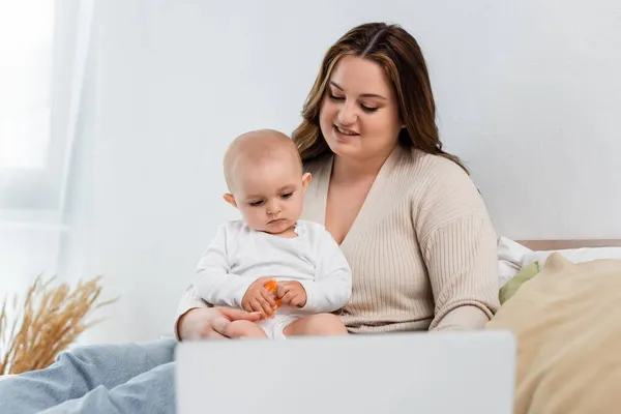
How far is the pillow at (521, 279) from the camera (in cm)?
211.9
